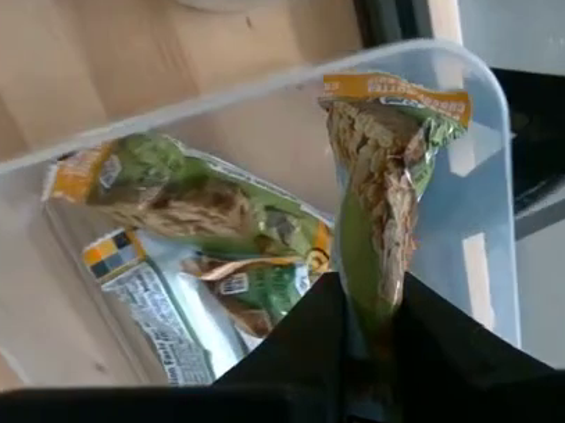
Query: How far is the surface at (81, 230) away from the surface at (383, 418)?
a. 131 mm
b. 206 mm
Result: a.
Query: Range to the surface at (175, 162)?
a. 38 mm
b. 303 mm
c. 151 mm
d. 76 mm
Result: c.
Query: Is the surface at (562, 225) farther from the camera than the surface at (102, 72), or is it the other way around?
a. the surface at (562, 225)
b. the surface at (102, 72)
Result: a.
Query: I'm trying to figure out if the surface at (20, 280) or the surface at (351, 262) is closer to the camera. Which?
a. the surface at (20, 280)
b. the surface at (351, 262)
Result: b.
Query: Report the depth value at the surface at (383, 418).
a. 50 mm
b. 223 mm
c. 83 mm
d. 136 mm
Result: c.
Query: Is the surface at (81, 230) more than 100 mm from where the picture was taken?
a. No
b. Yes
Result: b.
